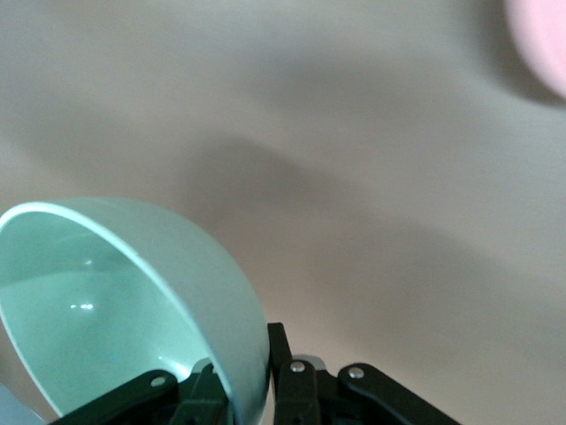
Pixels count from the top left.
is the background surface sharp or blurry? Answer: blurry
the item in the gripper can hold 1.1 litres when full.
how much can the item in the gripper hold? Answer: 1.1 litres
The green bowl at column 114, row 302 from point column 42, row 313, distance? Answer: 0.031 meters.
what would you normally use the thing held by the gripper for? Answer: holding food
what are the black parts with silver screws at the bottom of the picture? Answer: those are the jaws of a gripper.
